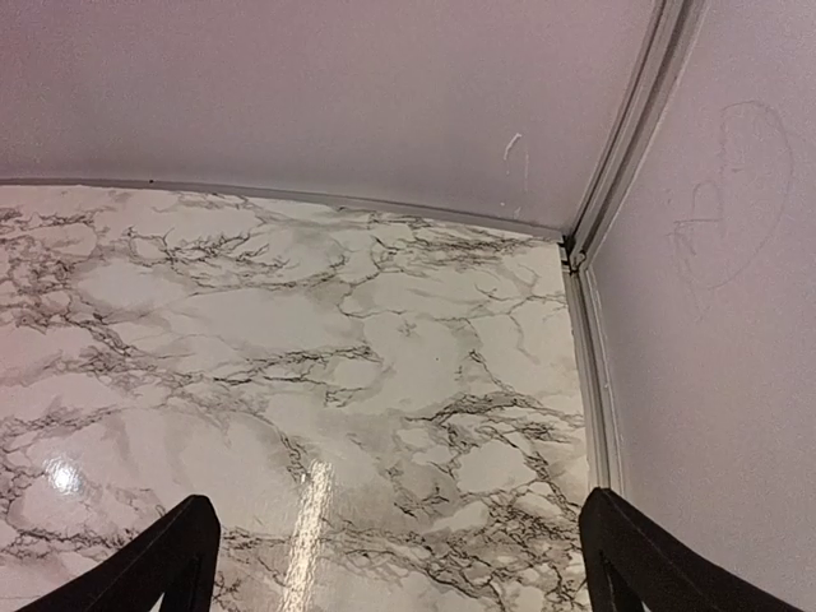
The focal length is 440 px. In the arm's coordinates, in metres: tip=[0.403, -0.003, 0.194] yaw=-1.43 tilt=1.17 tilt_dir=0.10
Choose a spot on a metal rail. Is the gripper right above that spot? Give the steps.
Metal rail: pixel (589, 370)
Where the gripper would land: (369, 585)
Offset right in the image ≈ 0.189 m
Offset up in the image ≈ 0.169 m
Image right, in the arm's axes = (cos(yaw), sin(yaw)) = (cos(-1.43), sin(-1.43)) = (0.140, -0.990)
Image up, in the arm's axes = (-sin(yaw), cos(yaw)) = (0.990, 0.140)
Move = offset right × image right + offset up × image up = 0.189 × (0.140, -0.990) + 0.169 × (0.990, 0.140) = (0.194, -0.163) m
New position = tip + move = (0.403, -0.003) + (0.194, -0.163) = (0.597, -0.166) m
Distance to move = √(0.194² + (-0.163)²) = 0.253 m
Lined up (within 0.02 m)? 0.253 ≥ 0.02, so no
